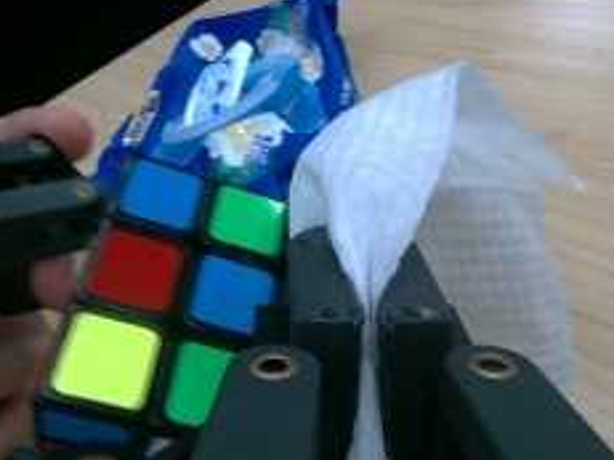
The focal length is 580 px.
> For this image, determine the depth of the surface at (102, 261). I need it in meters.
0.098 m
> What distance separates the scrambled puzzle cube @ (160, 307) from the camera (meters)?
0.097 m
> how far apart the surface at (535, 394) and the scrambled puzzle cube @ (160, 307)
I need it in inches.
2.4 in
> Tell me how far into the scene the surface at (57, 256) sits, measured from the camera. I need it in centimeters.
16.0 cm
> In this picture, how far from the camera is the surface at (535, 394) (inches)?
2.6 in
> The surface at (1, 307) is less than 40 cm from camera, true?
Yes
